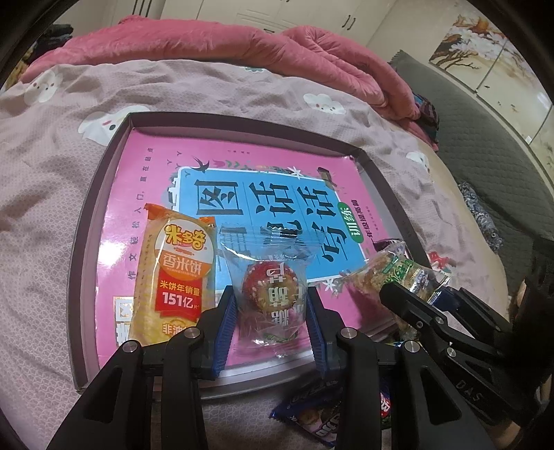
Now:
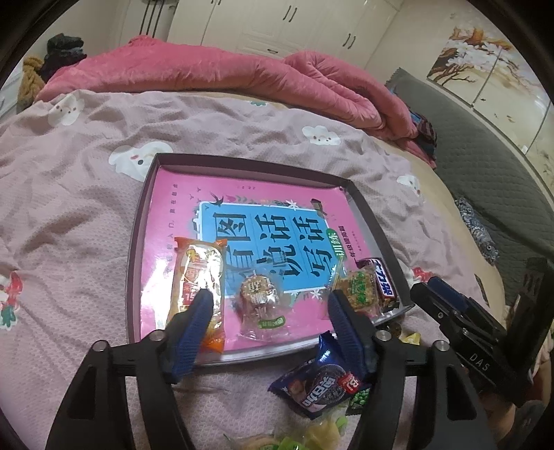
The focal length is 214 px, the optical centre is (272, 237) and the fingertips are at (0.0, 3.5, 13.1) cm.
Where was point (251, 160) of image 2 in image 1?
[246, 119]
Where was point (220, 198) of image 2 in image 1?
[204, 163]
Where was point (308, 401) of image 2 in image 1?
[324, 431]
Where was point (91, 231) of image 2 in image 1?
[46, 210]
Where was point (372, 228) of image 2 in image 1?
[389, 204]
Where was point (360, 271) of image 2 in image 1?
[390, 254]
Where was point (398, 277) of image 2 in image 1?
[424, 263]
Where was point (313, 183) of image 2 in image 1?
[319, 150]
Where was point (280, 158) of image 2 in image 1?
[280, 121]
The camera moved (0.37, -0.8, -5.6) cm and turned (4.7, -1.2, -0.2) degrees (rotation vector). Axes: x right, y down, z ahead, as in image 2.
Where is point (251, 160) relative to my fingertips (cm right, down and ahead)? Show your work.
In image 1: (246, 119)
Lens distortion: too large to triangulate
Estimated depth: about 26.9 cm
Right of the camera: about -2.8 cm
Down from the camera: about -10.1 cm
Offset = (right, down, depth) - fingertips = (-2.8, -10.1, 26.9) - (0.0, 3.5, 13.1) = (-2.8, -13.6, 13.8) cm
Would the fingertips close on that exact spot? no
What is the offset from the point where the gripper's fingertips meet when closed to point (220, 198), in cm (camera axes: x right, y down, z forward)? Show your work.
In image 1: (204, 163)
Lens distortion: too large to triangulate
Estimated depth: about 24.7 cm
Right of the camera: about -6.3 cm
Down from the camera: about -4.6 cm
Offset = (right, down, depth) - fingertips = (-6.3, -4.6, 24.7) - (0.0, 3.5, 13.1) = (-6.3, -8.1, 11.6) cm
Would the fingertips close on that exact spot? no
